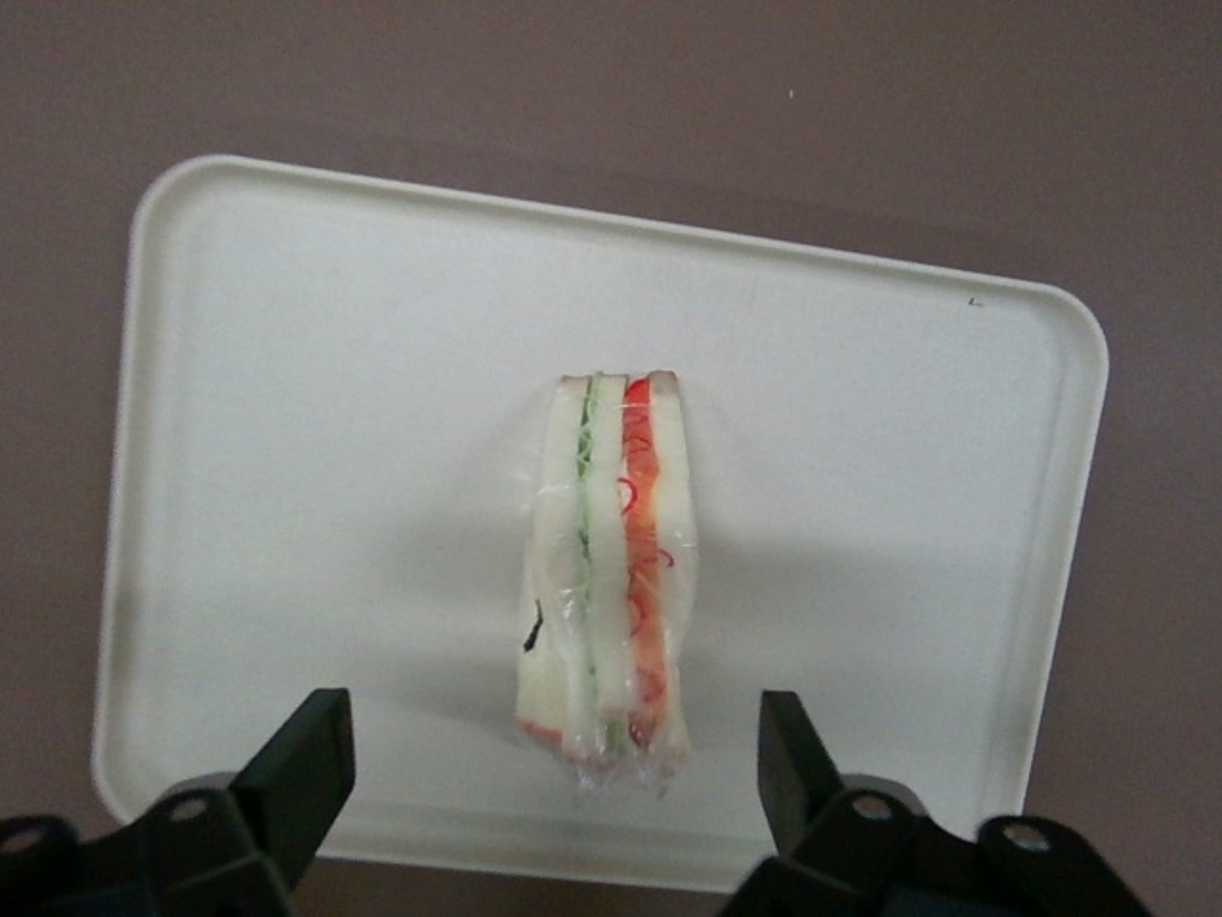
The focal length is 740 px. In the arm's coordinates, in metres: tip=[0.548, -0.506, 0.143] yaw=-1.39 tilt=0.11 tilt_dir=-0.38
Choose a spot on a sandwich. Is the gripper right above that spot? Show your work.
Sandwich: at (608, 574)
Where the gripper would land: (562, 633)
Gap right in the image ≈ 0.015 m
Gap up in the image ≈ 0.015 m
Image right, in the arm's axes = (cos(yaw), sin(yaw)) = (cos(-1.39), sin(-1.39)) = (0.180, -0.984)
Image up, in the arm's axes = (-sin(yaw), cos(yaw)) = (0.984, 0.180)
Move = gap right × image right + gap up × image up = 0.015 × (0.180, -0.984) + 0.015 × (0.984, 0.180) = (0.017, -0.012) m
New position = tip + move = (0.548, -0.506) + (0.017, -0.012) = (0.565, -0.518) m
Length of the move = √(0.017² + (-0.012)²) = 0.021 m
Lined up (within 0.02 m)? 0.021 ≥ 0.02, so no
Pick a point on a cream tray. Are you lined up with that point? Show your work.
Cream tray: at (287, 476)
Where the gripper would land: (562, 633)
Gap right in the image ≈ -0.107 m
Gap up in the image ≈ 0.042 m
Image right, in the arm's axes = (cos(yaw), sin(yaw)) = (cos(-1.39), sin(-1.39)) = (0.180, -0.984)
Image up, in the arm's axes = (-sin(yaw), cos(yaw)) = (0.984, 0.180)
Move = gap right × image right + gap up × image up = -0.107 × (0.180, -0.984) + 0.042 × (0.984, 0.180) = (0.022, 0.113) m
New position = tip + move = (0.548, -0.506) + (0.022, 0.113) = (0.570, -0.393) m
Length of the move = √(0.022² + 0.113²) = 0.115 m
Lined up (within 0.02 m)? 0.115 ≥ 0.02, so no
